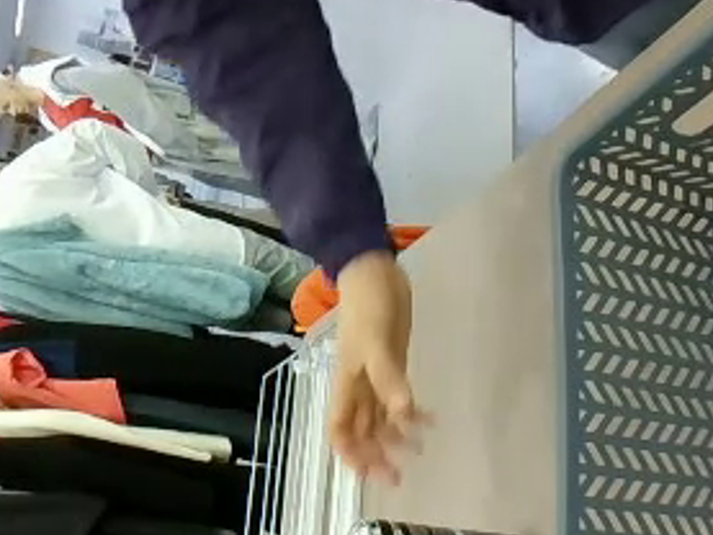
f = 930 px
Which has the larger depth value, the spot at pixel <624, 160> or the spot at pixel <562, 21>?
(1) the spot at pixel <624, 160>
(2) the spot at pixel <562, 21>

2

The spot at pixel <39, 345> to the spot at pixel <539, 384>, how far?
(1) 1153 millimetres
(2) 541 millimetres

1

In the actual world, the spot at pixel <624, 160> is how far from the spot at pixel <644, 330>?
(1) 189 millimetres
(2) 55 millimetres
(3) 102 millimetres

3

From where this photo was taken, how far away is the spot at pixel <37, 369>?
(1) 2296 millimetres
(2) 1603 millimetres
(3) 1118 millimetres
(4) 781 millimetres

2

